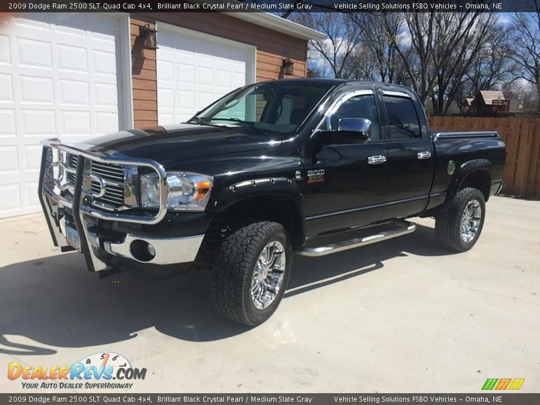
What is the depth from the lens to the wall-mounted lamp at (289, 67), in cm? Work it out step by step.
Opposite edges: (288, 58), (288, 75)
Real size across the line of sight ≈ 40.9 cm
Apparent size = 75 - 58 = 17 px
Focal length ≈ 470 px
Distance = focal length × real size / apparent size = 470 × 40.9 / 17 = 1130.8 cm
